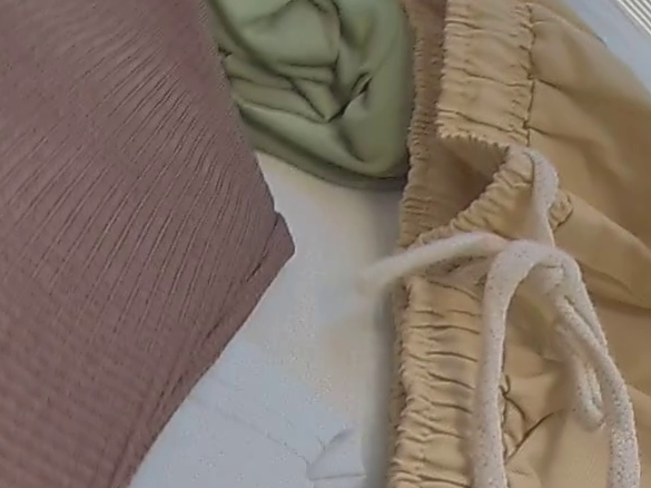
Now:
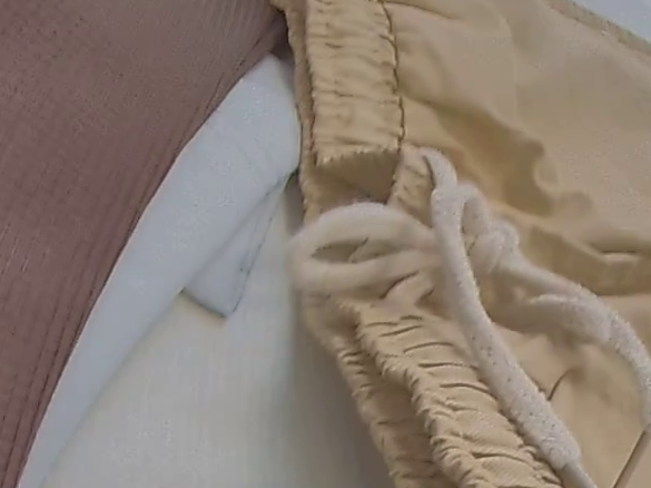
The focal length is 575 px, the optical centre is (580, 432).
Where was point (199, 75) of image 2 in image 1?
[84, 437]
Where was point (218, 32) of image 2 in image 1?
[129, 332]
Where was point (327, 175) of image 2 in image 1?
moved
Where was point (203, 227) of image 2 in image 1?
out of view
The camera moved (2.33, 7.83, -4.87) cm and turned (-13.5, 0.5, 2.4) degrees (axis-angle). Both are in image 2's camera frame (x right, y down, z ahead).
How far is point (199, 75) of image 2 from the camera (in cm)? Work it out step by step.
In image 1: (84, 437)
Lens distortion: too large to triangulate
Depth by eye ≈ 11.4 cm
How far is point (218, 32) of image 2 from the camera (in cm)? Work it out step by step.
In image 1: (129, 332)
Lens distortion: too large to triangulate
Depth by eye ≈ 12.2 cm
